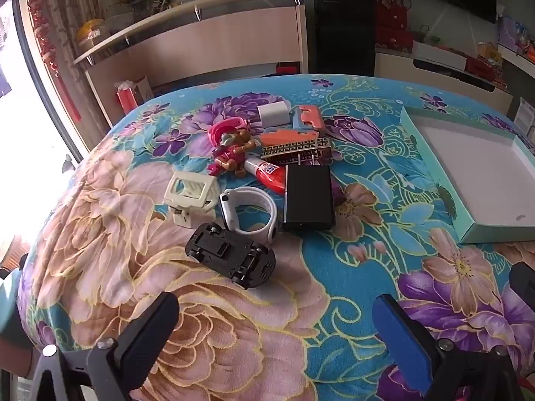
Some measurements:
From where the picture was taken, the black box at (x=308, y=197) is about 0.182 m away.
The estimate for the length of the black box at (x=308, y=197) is 0.054 m.
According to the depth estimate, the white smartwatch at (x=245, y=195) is 0.217 m from the camera.
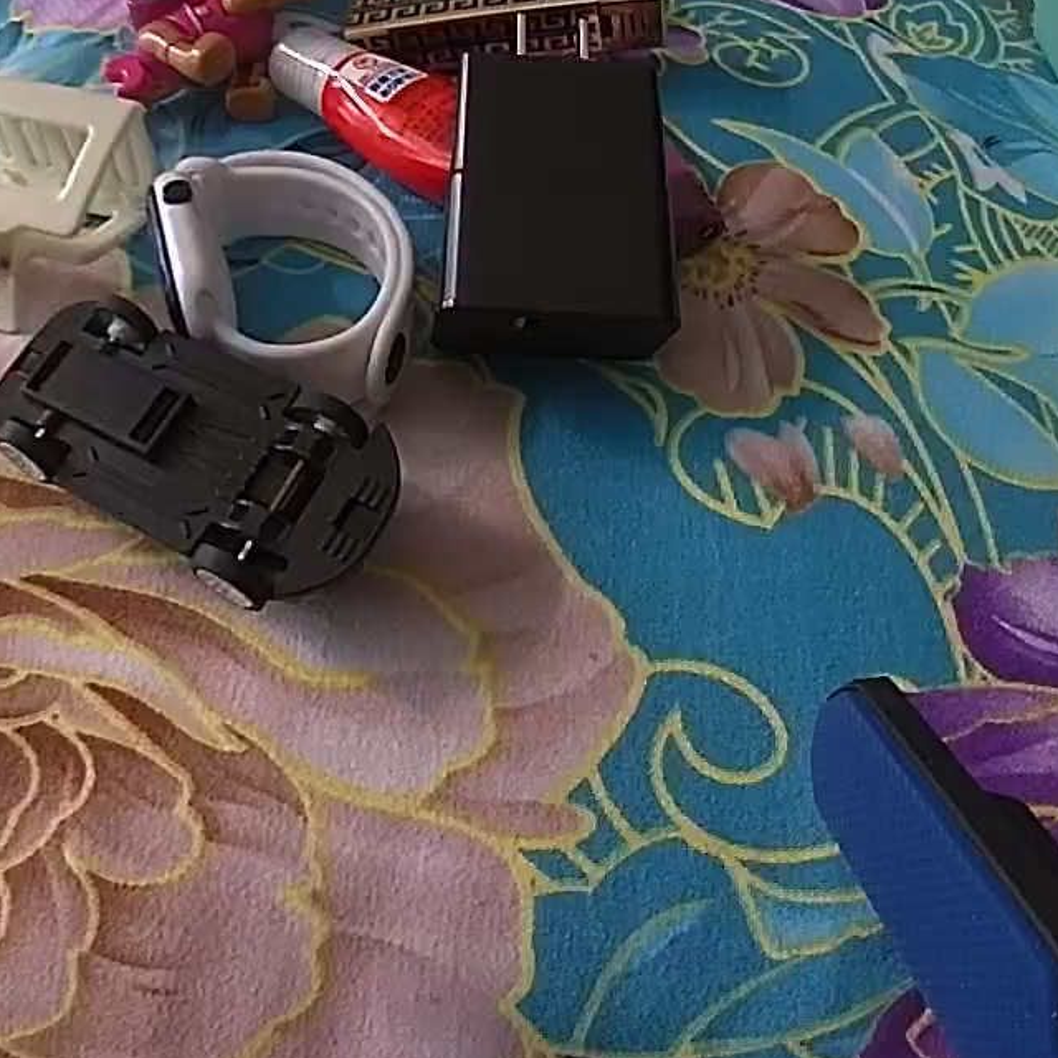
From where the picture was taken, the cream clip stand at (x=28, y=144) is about 0.217 m away.
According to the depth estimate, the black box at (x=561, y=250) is 0.171 m from the camera.
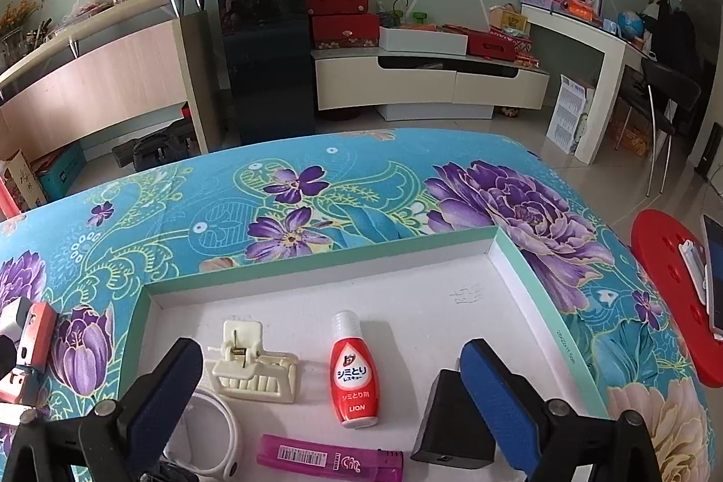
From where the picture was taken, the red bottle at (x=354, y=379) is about 0.167 m away.
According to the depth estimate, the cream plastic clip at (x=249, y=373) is 0.148 m from the camera.
